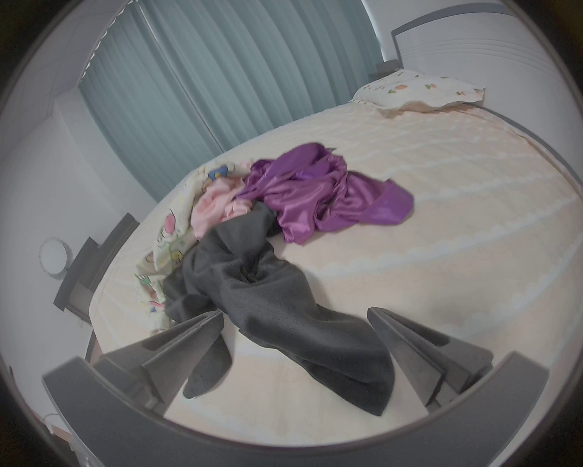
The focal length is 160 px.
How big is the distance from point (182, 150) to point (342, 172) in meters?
2.032

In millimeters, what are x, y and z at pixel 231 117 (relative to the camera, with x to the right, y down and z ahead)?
(-559, -1094, 1216)

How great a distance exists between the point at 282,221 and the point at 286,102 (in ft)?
4.763

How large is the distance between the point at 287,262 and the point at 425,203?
18.5 centimetres

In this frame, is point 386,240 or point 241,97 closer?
point 386,240

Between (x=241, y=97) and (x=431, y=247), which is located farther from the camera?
(x=241, y=97)

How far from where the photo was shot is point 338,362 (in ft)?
0.277

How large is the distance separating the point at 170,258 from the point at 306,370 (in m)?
0.212

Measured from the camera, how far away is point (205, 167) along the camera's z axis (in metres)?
0.208

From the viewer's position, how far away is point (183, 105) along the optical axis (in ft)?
3.577

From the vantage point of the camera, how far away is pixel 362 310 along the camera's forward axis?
118 millimetres

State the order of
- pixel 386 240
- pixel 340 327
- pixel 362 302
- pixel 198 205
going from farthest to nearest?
pixel 198 205, pixel 386 240, pixel 362 302, pixel 340 327

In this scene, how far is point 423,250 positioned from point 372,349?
105 millimetres

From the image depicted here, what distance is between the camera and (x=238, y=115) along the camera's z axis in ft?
3.955

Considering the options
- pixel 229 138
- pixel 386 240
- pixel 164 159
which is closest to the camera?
pixel 386 240

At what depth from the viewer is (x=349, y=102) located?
2.615ft

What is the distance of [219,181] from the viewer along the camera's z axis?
0.214 m

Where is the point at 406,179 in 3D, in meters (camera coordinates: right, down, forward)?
(0.171, -0.081, 0.194)

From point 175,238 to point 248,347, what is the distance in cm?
17.1

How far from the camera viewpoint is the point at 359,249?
0.517 feet

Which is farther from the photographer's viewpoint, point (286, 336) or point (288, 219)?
point (288, 219)

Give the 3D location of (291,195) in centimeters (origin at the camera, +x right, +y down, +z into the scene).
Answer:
(0.1, -4.5, 18.3)

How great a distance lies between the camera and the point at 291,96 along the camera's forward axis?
107.1cm
